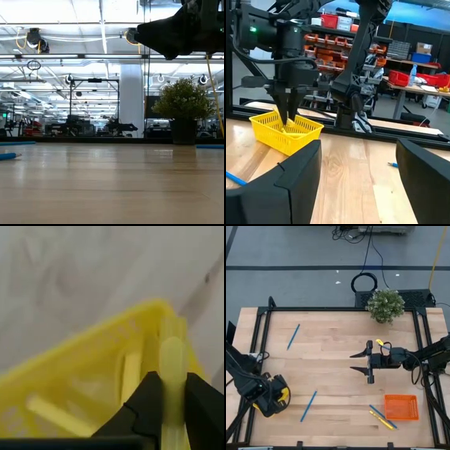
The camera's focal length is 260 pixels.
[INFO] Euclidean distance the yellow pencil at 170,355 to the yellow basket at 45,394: 11 cm
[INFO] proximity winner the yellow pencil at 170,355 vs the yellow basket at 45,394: The yellow pencil
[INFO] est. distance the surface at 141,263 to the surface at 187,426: 12 cm
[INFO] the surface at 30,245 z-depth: 18 cm
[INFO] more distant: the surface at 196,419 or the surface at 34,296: The surface at 34,296
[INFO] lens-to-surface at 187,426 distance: 9 cm
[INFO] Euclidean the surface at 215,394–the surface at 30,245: 16 cm
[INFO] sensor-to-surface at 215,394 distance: 8 cm
